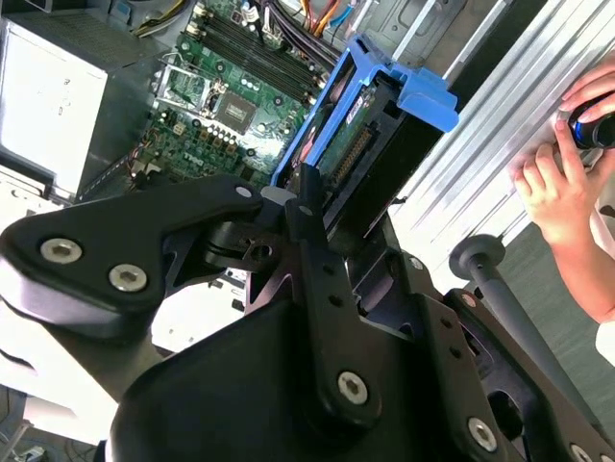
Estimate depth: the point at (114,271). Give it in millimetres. Around 68 mm
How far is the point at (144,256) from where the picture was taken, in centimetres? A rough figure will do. Around 7 cm
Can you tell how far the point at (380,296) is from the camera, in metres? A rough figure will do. Around 0.12 m
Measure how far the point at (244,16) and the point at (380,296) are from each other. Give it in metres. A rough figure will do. Around 0.37 m
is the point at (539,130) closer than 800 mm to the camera Yes
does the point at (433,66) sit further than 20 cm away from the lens Yes
